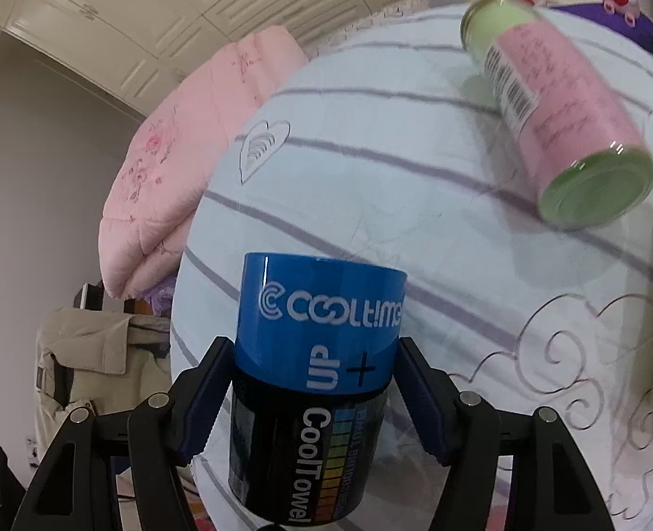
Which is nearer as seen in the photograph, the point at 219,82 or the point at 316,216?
the point at 316,216

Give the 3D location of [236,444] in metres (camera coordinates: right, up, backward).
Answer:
(-0.033, -0.068, -0.091)

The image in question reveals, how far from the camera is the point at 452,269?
135 mm

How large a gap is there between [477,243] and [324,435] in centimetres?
11.1

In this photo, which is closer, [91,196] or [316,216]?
[316,216]

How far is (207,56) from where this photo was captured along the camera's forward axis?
131.5 cm

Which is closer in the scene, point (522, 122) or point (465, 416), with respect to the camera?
point (465, 416)

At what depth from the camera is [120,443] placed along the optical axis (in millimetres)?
55

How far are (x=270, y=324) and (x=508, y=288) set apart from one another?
10.8cm

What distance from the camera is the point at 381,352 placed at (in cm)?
9.3

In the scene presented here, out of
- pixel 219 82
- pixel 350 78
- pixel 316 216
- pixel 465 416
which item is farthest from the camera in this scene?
pixel 219 82

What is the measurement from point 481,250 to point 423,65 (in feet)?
0.522

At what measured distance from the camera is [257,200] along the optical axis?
8.77 inches

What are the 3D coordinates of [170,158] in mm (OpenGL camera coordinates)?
(-462, 324, -745)

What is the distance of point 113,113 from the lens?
2.262m

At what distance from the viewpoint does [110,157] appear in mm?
2147

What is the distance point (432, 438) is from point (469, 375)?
58 millimetres

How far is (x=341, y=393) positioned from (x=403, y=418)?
61 millimetres

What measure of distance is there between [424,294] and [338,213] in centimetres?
7.5

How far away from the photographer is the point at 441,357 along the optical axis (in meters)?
0.125

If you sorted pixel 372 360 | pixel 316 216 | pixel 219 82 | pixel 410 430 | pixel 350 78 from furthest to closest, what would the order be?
pixel 219 82 > pixel 350 78 > pixel 316 216 > pixel 410 430 > pixel 372 360

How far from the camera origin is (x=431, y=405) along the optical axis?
0.244 ft

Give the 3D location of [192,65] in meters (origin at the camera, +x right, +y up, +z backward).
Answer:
(-0.796, 1.228, -1.337)
